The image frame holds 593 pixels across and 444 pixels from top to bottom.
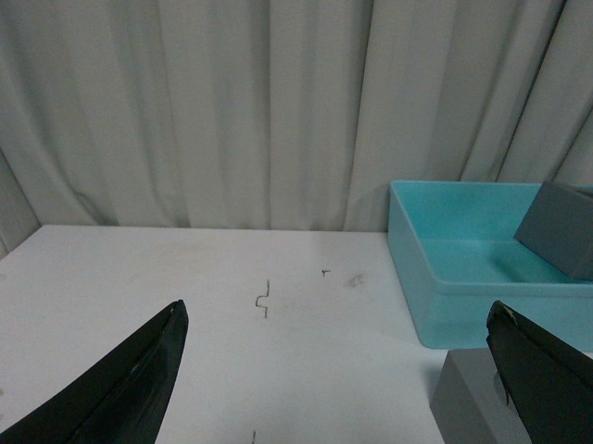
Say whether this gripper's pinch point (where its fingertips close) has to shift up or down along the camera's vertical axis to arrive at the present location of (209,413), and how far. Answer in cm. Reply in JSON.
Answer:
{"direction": "down", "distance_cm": 15.3}

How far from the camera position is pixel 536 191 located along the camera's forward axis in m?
0.544

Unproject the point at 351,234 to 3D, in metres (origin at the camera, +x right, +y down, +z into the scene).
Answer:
(0.090, 0.012, 0.603)

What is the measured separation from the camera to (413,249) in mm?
423

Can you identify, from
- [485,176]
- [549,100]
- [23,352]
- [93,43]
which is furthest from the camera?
[485,176]

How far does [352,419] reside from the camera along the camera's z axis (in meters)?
0.339

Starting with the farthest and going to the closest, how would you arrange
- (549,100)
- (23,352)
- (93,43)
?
(549,100) > (93,43) > (23,352)

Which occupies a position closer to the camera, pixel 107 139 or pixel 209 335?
pixel 209 335

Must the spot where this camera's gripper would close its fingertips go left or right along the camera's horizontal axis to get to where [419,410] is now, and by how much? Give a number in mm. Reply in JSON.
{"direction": "right", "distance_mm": 107}

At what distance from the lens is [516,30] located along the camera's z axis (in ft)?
1.418

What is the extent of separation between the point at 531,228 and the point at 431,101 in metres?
0.208

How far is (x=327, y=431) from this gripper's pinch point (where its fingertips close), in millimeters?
280

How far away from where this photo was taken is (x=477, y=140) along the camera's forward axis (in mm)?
510

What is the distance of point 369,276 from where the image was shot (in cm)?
51.4

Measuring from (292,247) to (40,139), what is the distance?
39.2 centimetres

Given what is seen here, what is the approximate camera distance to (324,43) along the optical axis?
0.438 meters

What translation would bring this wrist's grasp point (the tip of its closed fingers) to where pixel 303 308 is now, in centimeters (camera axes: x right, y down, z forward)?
(0.0, 8.0, 36.1)

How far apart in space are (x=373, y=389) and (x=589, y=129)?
1.528ft

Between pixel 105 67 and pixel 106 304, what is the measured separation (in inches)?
11.80

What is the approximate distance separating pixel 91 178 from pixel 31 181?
9.3cm

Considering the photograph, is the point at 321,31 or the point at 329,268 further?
the point at 329,268

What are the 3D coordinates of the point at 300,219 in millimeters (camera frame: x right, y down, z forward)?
(8, -12, 598)

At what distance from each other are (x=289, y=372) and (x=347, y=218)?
279mm

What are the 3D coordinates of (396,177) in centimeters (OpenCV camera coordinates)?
(14.7, -7.4, 54.2)

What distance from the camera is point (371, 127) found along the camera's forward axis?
0.491m

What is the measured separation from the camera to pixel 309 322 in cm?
44.3

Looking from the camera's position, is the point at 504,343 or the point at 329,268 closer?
the point at 504,343
